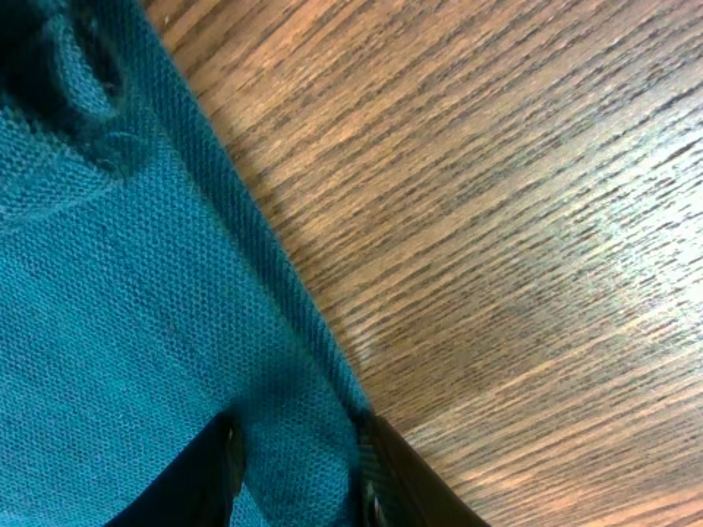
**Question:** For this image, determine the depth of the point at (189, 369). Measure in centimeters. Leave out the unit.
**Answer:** 9.0

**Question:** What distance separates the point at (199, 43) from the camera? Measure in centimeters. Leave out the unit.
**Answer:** 7.1

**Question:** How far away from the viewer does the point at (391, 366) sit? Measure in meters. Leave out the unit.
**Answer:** 0.092

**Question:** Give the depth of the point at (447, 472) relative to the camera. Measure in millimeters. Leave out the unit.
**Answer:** 101

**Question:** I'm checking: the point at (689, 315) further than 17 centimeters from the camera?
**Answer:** No.

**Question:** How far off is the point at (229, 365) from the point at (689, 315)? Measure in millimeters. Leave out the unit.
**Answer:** 83

